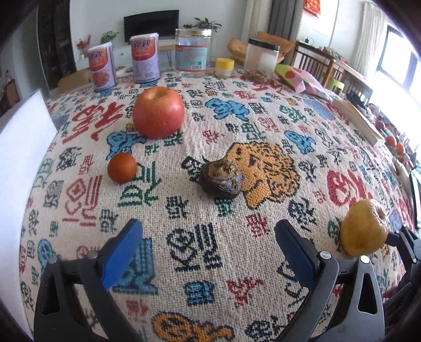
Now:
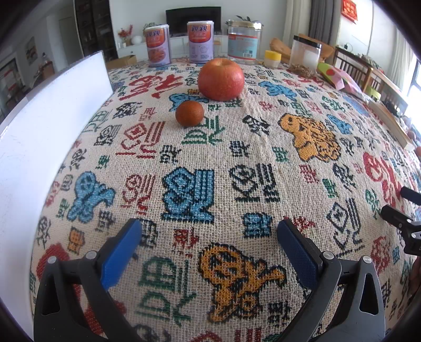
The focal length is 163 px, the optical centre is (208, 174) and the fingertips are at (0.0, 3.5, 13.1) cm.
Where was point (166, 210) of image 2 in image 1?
[114, 283]
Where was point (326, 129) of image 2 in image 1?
[283, 153]
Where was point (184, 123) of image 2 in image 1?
[117, 181]
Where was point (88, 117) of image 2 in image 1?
[36, 167]
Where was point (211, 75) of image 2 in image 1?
[143, 112]
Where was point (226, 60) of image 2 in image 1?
[161, 87]
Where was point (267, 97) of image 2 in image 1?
[214, 122]
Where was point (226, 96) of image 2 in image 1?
[163, 133]
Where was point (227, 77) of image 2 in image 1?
[161, 113]
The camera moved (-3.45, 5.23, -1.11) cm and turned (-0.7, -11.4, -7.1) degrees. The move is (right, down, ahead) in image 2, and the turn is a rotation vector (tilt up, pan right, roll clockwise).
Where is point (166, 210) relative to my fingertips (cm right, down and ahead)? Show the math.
Match in image 1: (114, 283)
Lens distortion: too large to triangulate
Depth by eye ≈ 12.2 cm
Right of the camera ≈ -3.3 cm
Down from the camera ≈ 2.8 cm
From the fingertips = (right, down, depth) - fingertips = (-3.3, 2.8, 12.2) - (0.0, 3.5, 13.1) = (-3.3, -0.7, -0.9) cm
Would the fingertips close on that exact spot? maybe
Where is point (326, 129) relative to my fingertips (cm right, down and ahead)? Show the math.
Match in image 1: (283, 153)
Lens distortion: too large to triangulate
Depth by eye ≈ 19.0 cm
Right of the camera ≈ 17.8 cm
Down from the camera ≈ -6.7 cm
From the fingertips = (right, down, depth) - fingertips = (17.8, -6.7, 19.0) - (0.0, 3.5, 13.1) = (17.8, -10.2, 5.9) cm
Would the fingertips close on that exact spot? no
